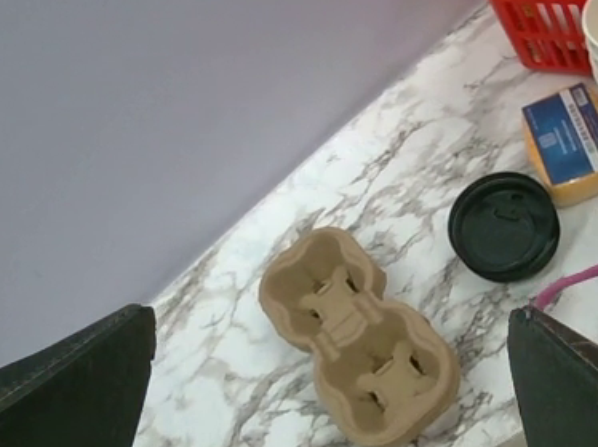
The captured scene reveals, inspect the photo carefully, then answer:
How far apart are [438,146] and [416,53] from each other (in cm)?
14.9

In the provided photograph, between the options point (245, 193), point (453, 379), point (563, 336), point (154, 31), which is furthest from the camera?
point (245, 193)

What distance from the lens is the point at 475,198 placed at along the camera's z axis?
553 millimetres

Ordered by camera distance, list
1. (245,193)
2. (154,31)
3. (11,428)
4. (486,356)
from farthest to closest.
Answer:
(245,193)
(154,31)
(486,356)
(11,428)

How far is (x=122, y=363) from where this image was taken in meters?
0.13

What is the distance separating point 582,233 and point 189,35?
403mm

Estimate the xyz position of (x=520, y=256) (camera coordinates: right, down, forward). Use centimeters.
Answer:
(18.8, 2.8, 51.6)

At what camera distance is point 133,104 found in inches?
24.19

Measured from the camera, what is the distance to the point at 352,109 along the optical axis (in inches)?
29.37

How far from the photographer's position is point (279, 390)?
60.1 centimetres

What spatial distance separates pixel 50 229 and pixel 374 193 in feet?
1.08

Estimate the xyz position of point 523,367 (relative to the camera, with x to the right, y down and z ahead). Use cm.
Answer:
(4.9, 3.1, 13.1)

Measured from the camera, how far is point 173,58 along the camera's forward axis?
60.7 cm

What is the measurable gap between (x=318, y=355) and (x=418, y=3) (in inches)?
16.55

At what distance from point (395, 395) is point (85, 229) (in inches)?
14.23

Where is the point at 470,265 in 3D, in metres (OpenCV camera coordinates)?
(0.149, 0.037, 0.530)

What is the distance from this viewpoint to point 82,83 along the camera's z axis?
1.904ft

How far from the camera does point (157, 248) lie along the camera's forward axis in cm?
72.3

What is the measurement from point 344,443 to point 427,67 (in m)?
0.43

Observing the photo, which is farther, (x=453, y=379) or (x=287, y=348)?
(x=287, y=348)

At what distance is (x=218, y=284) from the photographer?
711mm

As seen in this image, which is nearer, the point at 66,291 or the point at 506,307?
the point at 506,307

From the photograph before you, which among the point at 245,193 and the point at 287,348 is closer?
the point at 287,348
